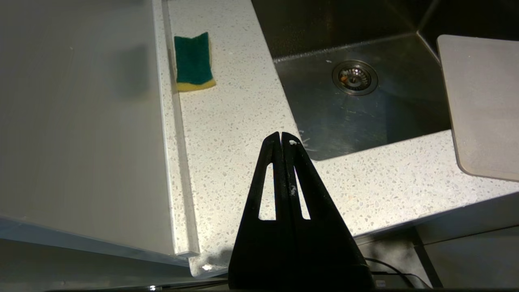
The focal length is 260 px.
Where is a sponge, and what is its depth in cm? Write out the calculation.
Pixel: (193, 62)
Edges: (175, 64), (210, 60)
Span in pixels = √((210 - 175)² + (64 - 60)²) = 35 px
Actual span ≈ 5.2 cm
Distance from the camera = focal length × actual span / span in pixels = 260 × 5.2 / 35 = 38.6 cm
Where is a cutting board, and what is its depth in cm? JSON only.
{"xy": [478, 105], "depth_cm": 39.7}
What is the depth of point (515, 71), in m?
0.42
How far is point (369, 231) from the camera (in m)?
0.31
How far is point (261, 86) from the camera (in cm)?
39.6
